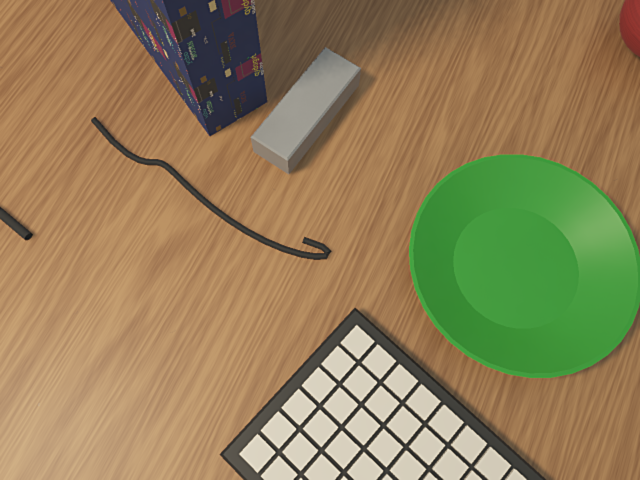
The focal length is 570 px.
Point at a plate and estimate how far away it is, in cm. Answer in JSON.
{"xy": [525, 266], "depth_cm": 41.2}
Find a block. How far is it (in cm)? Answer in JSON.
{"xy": [306, 110], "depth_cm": 42.5}
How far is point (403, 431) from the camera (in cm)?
36.2
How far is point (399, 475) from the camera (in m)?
0.35
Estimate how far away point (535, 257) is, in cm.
41.4
